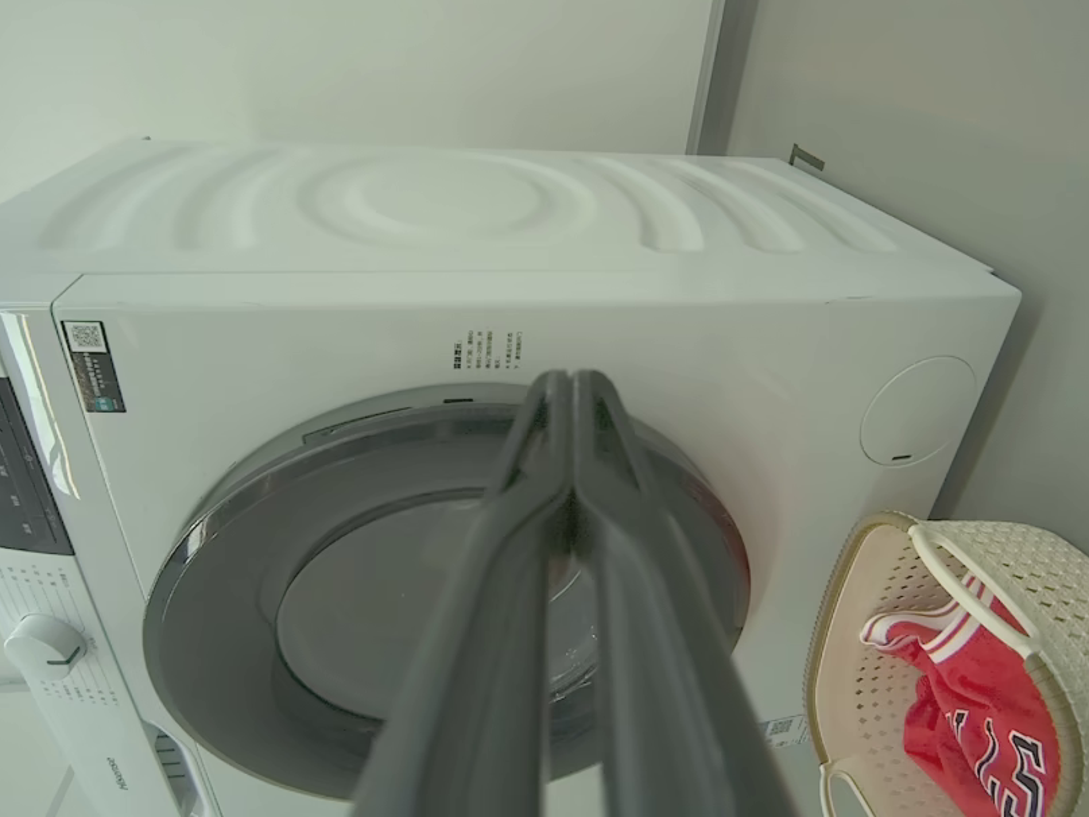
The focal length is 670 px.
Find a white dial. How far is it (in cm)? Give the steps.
Position in the image: (42, 646)
Edges: (19, 624), (70, 671)
Size in the image = √((70 − 19)² + (671 − 624)²) = 69 px
True size ≈ 5.2 cm
Distance from the camera = focal length × true size / size in the image = 670 × 5.2 / 69 = 50.5 cm
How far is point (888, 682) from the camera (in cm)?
55.8
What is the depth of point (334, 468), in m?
0.423
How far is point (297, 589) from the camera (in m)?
0.530
